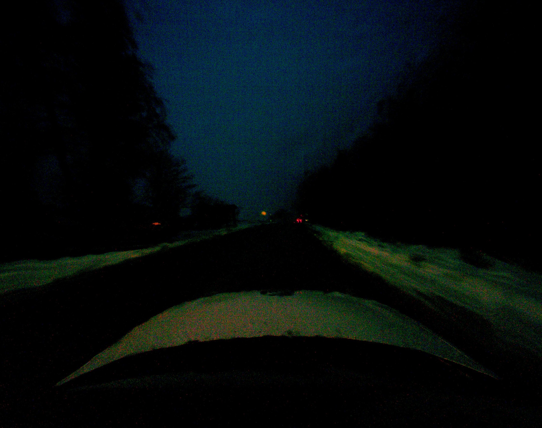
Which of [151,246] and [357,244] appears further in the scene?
[151,246]

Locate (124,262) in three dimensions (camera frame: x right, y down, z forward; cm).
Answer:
(-480, 156, 647)

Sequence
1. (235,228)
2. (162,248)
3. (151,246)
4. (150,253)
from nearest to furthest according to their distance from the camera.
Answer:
(150,253) < (162,248) < (151,246) < (235,228)

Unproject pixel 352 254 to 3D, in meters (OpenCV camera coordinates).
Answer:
(2.43, 1.28, 6.37)

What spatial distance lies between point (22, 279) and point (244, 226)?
22024mm

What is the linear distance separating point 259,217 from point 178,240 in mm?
33405

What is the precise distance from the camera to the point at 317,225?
75.2 feet

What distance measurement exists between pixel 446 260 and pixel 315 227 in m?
15.4

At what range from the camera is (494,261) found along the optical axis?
15.2ft

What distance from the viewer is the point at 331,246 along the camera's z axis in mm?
8435

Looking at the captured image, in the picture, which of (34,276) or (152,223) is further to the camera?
(152,223)

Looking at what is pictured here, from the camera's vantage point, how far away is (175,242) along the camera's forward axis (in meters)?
11.1

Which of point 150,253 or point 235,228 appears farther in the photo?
point 235,228

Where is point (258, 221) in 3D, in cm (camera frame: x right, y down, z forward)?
(-363, 182, 4498)

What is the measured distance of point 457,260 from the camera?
503 centimetres

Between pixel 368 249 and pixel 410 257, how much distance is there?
2.16 m

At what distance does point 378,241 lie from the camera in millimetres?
9061

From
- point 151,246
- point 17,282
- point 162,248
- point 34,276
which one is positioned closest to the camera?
point 17,282

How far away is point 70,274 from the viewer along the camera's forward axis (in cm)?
510

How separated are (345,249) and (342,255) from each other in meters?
0.82

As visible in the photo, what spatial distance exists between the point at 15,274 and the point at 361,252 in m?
9.83

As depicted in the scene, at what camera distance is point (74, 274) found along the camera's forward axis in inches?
207

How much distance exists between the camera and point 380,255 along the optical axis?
21.0 feet
